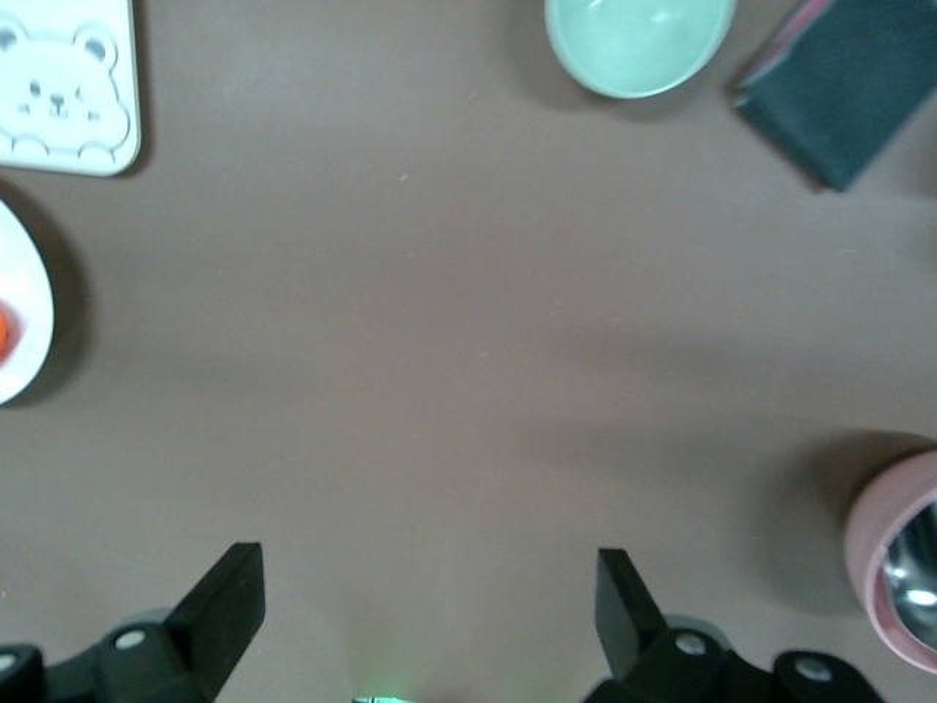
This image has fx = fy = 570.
Say how far the tool tip is from the bowl near (622, 47). Roughly is fine. Tell me briefly. -> The bowl near (622, 47) sits 403 mm from the gripper's fingertips.
